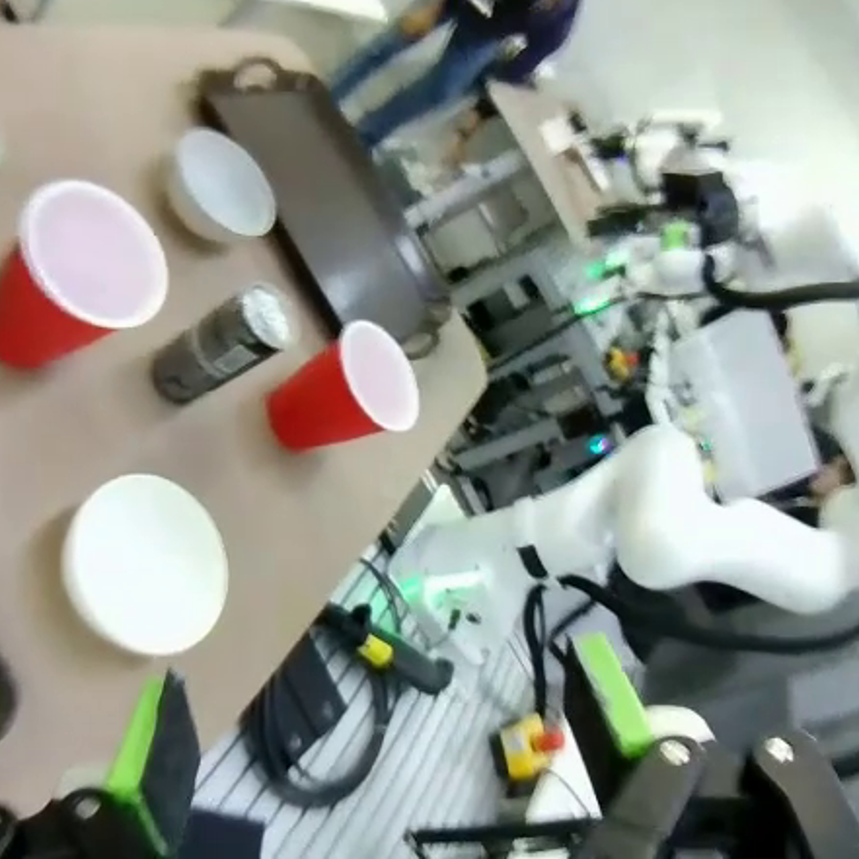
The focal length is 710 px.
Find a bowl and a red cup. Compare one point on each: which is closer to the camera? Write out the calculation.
Bowl: pixel (143, 546), depth ≈ 41.9 cm
Red cup: pixel (355, 390), depth ≈ 54.5 cm
Comparison: 41.9 < 54.5
Answer: bowl
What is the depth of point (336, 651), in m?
0.779
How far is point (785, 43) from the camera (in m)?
2.589
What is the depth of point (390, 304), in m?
0.865
